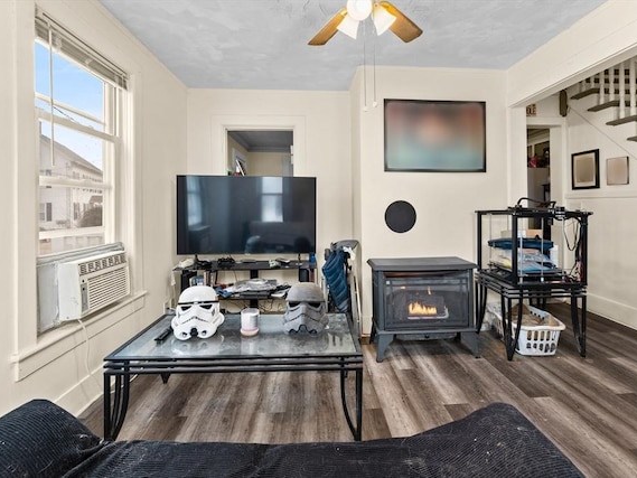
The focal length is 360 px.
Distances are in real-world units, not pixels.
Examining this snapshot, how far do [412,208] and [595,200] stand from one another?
2.23m

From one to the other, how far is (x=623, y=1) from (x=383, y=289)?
2.49 metres

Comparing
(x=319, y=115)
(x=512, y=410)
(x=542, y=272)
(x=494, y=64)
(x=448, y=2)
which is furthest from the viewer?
(x=319, y=115)

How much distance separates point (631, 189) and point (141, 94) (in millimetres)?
4610

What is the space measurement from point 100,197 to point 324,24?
6.73ft

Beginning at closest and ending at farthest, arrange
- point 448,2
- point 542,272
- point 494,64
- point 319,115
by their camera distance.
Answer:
point 448,2
point 542,272
point 494,64
point 319,115

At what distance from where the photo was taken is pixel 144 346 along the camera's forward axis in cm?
188

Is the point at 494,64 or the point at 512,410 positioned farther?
the point at 494,64

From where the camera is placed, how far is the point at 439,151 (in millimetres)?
3475

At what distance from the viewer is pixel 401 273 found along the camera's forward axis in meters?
3.01

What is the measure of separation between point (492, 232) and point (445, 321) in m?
1.19

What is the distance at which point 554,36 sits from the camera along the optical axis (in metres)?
2.81

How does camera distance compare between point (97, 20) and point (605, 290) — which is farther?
point (605, 290)

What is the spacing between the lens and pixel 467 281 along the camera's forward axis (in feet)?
9.79

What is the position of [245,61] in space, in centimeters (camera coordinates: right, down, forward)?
(-65, -159, 324)

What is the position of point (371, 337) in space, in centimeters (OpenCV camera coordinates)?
(49, 92, 334)

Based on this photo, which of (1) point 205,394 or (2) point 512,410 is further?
(1) point 205,394

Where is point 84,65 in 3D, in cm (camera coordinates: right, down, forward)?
(-149, -111, 235)

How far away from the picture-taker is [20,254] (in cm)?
182

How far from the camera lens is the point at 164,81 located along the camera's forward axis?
3.37m

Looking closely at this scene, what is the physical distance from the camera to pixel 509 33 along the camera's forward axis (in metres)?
2.77

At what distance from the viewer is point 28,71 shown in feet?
6.13

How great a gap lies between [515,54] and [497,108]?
51 centimetres
